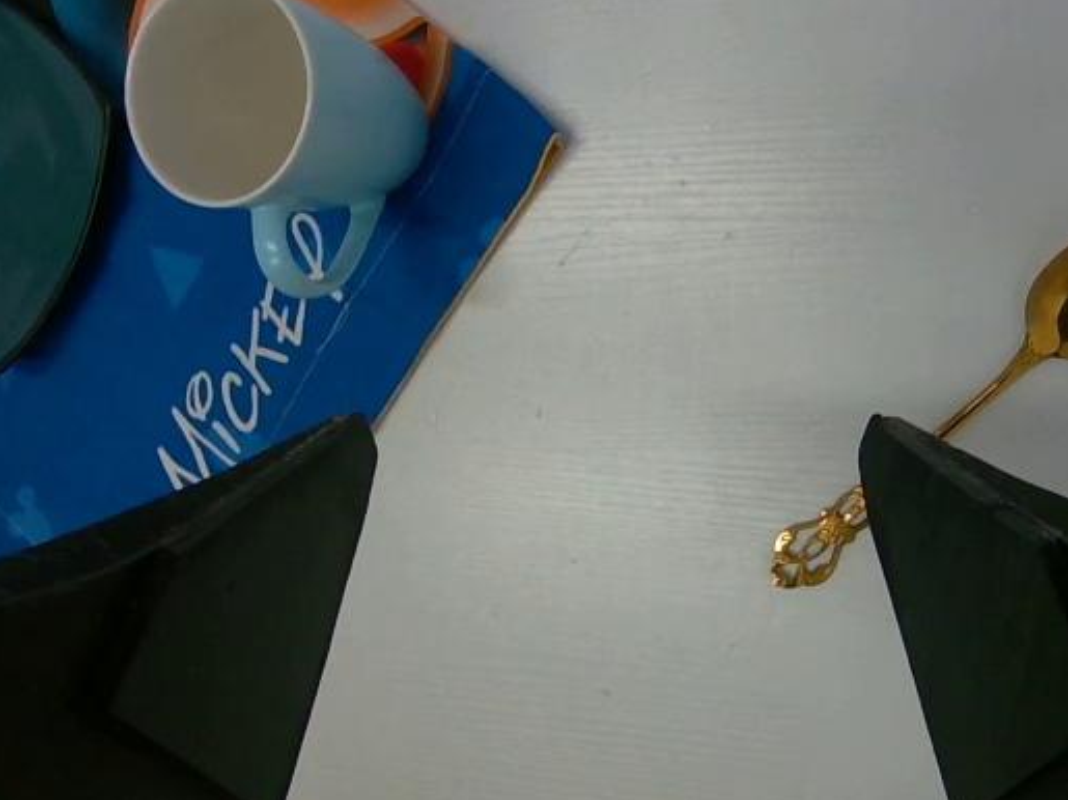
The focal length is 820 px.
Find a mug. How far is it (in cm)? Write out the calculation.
Location: (266, 108)
Endpoints: (152, 12), (379, 215)
Size in pixels = √((379 - 152)² + (215 - 12)²) = 305 px
Physical size ≈ 11.4 cm
Distance = focal length · physical size / size in pixels = 820 · 11.4 / 305 = 30.6 cm
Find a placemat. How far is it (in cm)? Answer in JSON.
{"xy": [169, 367], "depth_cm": 42.3}
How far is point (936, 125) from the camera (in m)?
0.314
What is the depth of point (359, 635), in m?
0.402
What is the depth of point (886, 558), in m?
0.133
